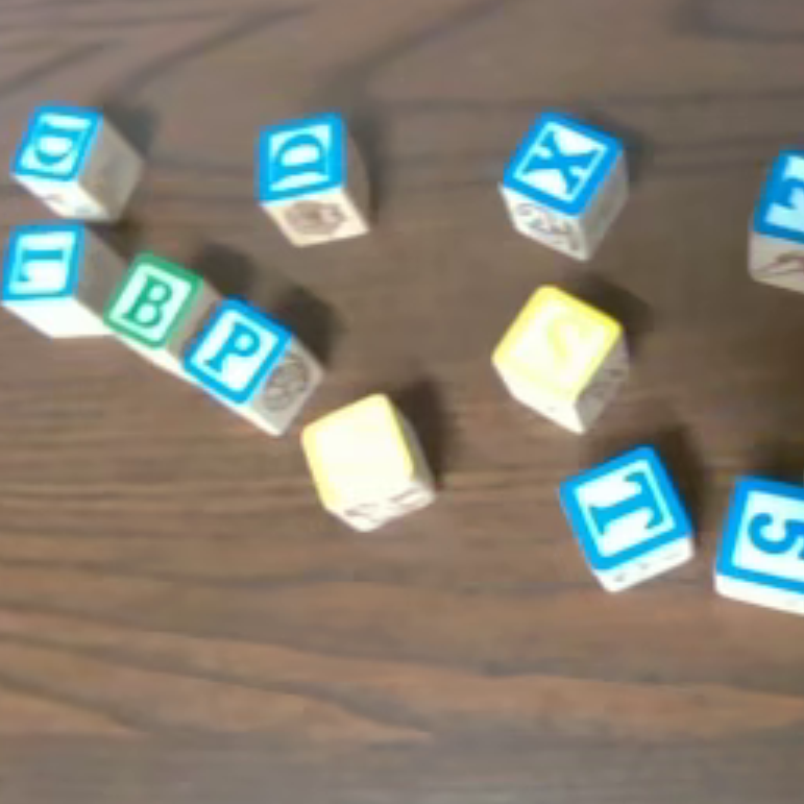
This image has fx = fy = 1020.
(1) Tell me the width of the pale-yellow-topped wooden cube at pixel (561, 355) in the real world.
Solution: Around 3.9 centimetres
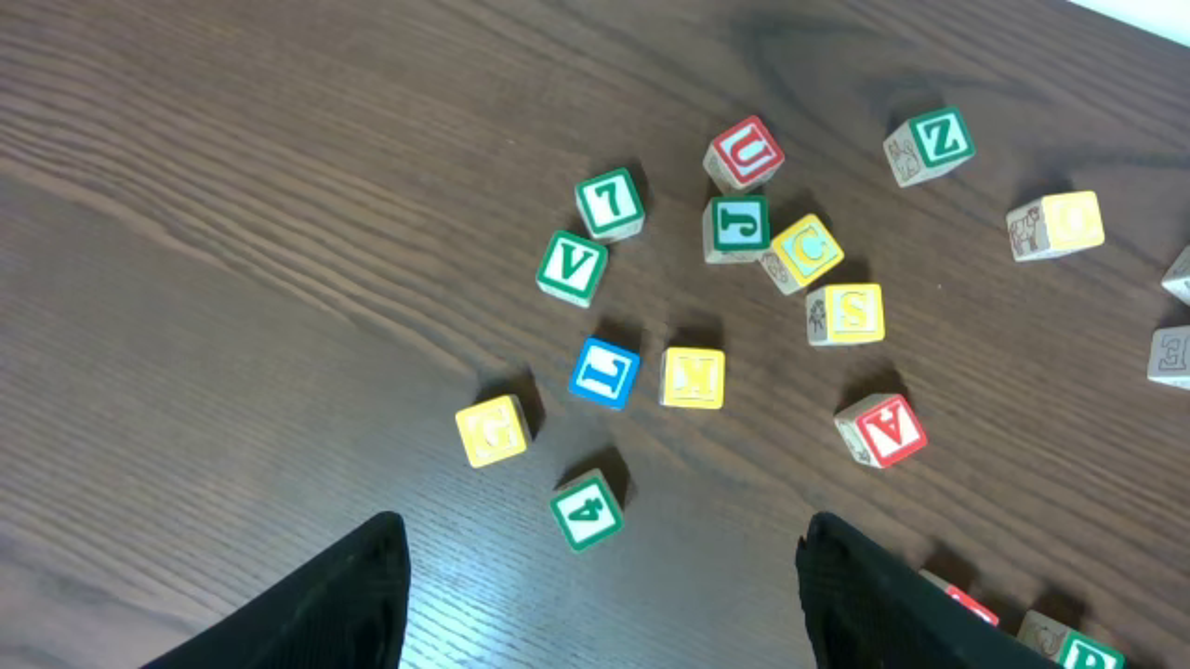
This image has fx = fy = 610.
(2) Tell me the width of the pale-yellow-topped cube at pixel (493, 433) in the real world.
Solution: Around 3.3 centimetres
